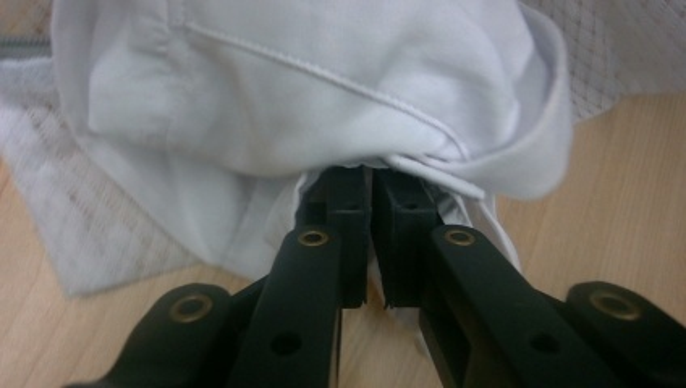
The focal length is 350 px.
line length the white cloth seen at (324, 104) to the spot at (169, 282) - 0.075 meters.
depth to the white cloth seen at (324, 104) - 0.071 meters.
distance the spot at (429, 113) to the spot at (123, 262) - 0.100 meters.
